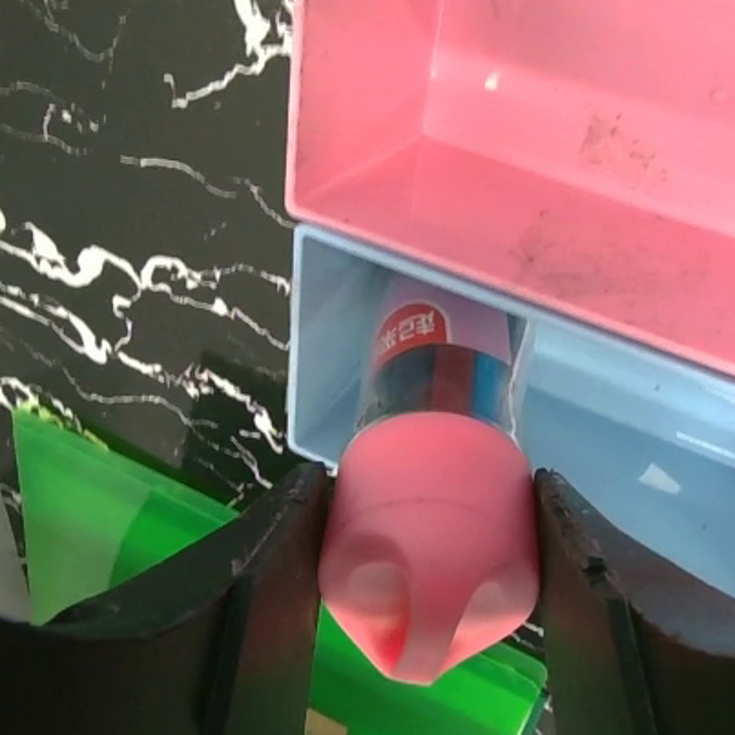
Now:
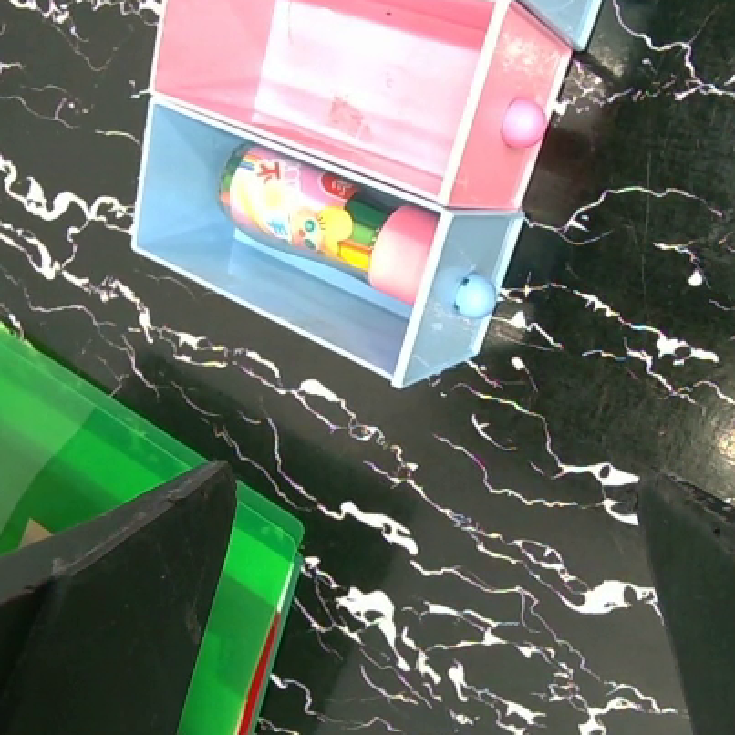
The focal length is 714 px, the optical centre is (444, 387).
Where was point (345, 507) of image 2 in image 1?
hidden
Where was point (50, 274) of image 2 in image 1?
[99, 356]
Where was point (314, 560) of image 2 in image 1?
hidden
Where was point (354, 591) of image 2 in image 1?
out of view
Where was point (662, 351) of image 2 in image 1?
out of view
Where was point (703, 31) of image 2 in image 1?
out of view
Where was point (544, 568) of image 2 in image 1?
out of view
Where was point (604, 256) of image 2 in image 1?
out of view
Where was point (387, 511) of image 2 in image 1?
hidden
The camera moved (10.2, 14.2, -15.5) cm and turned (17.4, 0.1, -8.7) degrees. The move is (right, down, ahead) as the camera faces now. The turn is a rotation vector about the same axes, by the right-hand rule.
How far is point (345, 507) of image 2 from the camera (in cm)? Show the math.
In image 1: hidden, so can't triangulate
Depth ≈ 40.9 cm
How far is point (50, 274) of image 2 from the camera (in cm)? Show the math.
In image 1: (99, 356)
Lens distortion: small
Corrected for the turn = (99, 356) rotated by (-17.4, -0.1, 8.7) degrees = (82, 522)
Disparity in y = 522 - 274 = 248 px
Pixels from centre = 522 - 387 = 135 px
Depth = (focal length · move down - pixels from centre · move ahead) / disparity = (714 · 14.2 - 135 · (-15.5)) / 248 = (10138.8 - (-2092.5)) / 248 = 12231.3 / 248 = 49.3 cm
